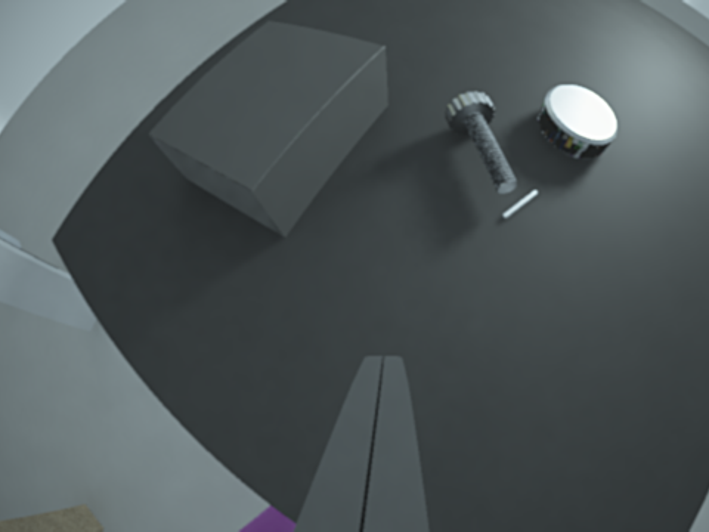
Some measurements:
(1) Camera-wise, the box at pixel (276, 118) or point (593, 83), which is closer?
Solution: the box at pixel (276, 118)
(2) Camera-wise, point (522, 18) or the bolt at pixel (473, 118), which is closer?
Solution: the bolt at pixel (473, 118)
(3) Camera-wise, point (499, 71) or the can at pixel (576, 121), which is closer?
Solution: the can at pixel (576, 121)
